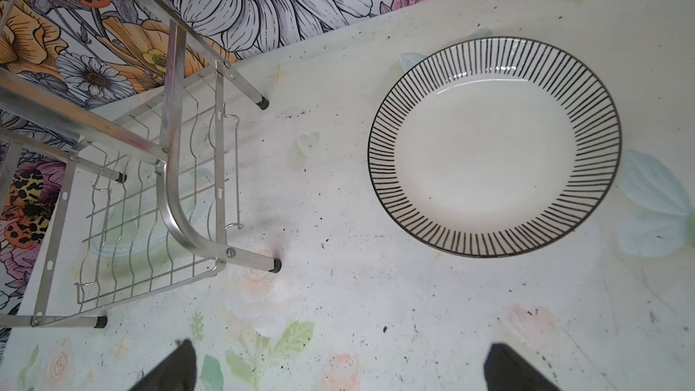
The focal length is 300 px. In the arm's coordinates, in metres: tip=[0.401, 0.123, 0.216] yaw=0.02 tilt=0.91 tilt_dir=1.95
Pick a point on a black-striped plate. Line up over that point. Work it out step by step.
Black-striped plate: at (495, 144)
Spot straight below the gripper: (430, 328)
Gap right in the image ≈ 0.081 m
Gap up in the image ≈ 0.158 m
Image right, in the arm's axes = (cos(yaw), sin(yaw)) = (cos(0.02), sin(0.02)) = (1.000, 0.020)
Image up, in the arm's axes = (-sin(yaw), cos(yaw)) = (-0.020, 1.000)
Move = gap right * image right + gap up * image up = 0.081 * (1.000, 0.020) + 0.158 * (-0.020, 1.000) = (0.078, 0.160) m
Target = tip + move = (0.401, 0.123) + (0.078, 0.160) = (0.479, 0.283) m
Length of the move = sqrt(0.078^2 + 0.160^2) = 0.178 m
Already lined up (within 0.02 m)? 0.178 >= 0.02, so no
